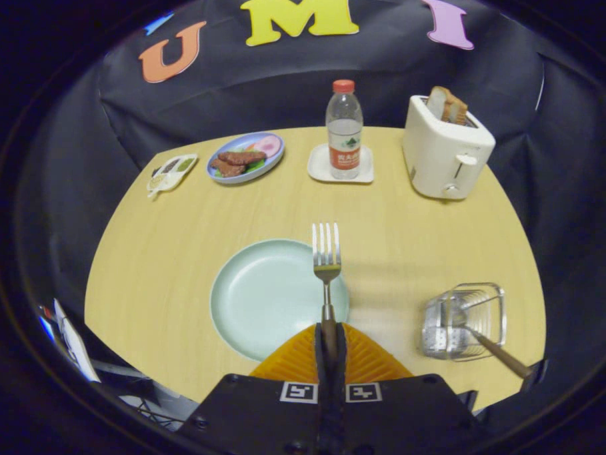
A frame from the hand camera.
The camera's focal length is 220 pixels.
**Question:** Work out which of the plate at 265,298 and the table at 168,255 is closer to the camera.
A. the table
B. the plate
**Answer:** B.

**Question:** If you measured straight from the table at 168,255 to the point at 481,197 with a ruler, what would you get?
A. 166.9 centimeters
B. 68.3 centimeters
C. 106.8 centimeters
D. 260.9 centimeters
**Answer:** B.

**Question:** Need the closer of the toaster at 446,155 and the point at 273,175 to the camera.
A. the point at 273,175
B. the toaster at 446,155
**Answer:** B.

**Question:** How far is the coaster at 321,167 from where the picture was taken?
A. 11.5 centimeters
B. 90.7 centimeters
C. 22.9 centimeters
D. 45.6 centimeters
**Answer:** D.

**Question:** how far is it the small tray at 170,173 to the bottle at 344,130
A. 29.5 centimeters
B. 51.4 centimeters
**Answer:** B.

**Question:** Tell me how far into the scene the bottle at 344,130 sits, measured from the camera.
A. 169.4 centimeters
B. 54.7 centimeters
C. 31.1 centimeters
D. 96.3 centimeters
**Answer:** C.

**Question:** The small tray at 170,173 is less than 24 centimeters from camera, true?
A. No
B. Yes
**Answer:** A.

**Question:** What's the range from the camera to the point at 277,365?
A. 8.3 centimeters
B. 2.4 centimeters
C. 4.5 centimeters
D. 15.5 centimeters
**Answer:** A.

